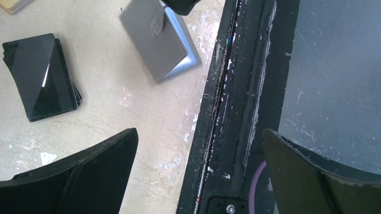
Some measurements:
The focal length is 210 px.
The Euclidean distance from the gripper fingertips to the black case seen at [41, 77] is 22.9 centimetres.
